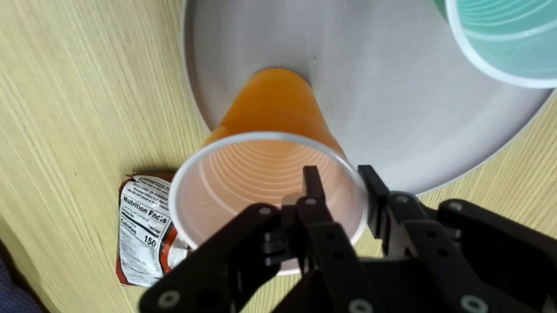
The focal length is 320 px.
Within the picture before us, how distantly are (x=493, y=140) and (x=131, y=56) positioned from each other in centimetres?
28.8

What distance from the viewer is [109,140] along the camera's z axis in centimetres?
26.7

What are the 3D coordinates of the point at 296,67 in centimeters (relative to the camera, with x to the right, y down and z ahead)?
(1.1, -6.5, 22.9)

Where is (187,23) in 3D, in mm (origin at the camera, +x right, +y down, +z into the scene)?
(-60, -86, 205)

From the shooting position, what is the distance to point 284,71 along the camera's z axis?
0.223 metres

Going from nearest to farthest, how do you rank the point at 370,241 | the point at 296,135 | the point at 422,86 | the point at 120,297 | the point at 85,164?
1. the point at 296,135
2. the point at 422,86
3. the point at 85,164
4. the point at 370,241
5. the point at 120,297

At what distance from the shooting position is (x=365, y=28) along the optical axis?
21.4 centimetres

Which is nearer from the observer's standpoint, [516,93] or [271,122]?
[271,122]

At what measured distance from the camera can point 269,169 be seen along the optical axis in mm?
217

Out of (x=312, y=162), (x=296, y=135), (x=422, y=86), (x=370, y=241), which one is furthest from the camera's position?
(x=370, y=241)

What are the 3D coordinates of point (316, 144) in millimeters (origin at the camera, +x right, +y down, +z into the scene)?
(14, -5, 127)

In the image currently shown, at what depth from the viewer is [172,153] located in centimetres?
27.5

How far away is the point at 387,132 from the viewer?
0.261 m

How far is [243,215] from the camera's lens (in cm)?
11.8

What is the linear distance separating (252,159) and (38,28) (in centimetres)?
16.9

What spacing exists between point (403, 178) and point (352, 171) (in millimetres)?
173

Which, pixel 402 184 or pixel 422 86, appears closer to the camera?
pixel 422 86

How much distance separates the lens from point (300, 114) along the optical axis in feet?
0.486

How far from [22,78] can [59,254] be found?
0.214 m

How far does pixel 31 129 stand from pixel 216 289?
262 mm

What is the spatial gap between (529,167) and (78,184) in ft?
1.340

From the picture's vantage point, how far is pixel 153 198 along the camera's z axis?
25.9 cm

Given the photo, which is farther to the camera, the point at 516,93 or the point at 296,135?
the point at 516,93
